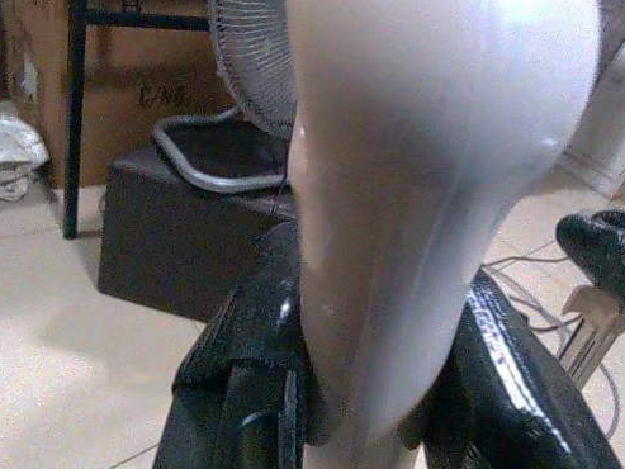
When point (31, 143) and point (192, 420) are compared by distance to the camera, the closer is point (192, 420).
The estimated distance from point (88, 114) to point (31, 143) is 13.8 cm.
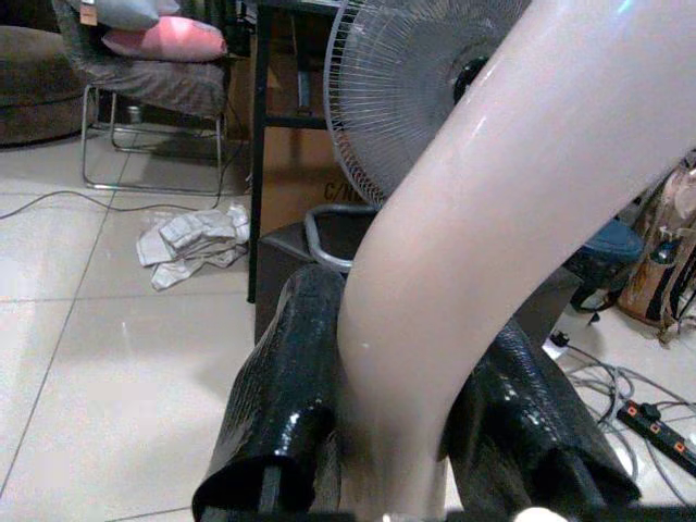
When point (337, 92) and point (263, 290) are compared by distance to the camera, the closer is point (337, 92).
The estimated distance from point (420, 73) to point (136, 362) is 77.8 cm.
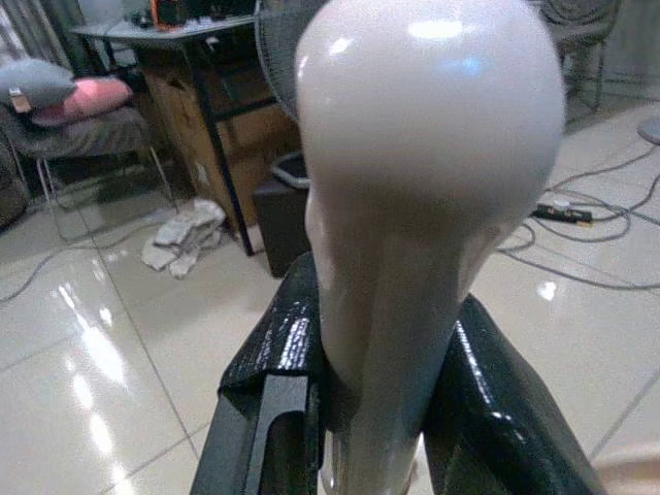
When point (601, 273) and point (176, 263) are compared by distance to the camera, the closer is point (601, 273).
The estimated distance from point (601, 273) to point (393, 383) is 128.4 cm.
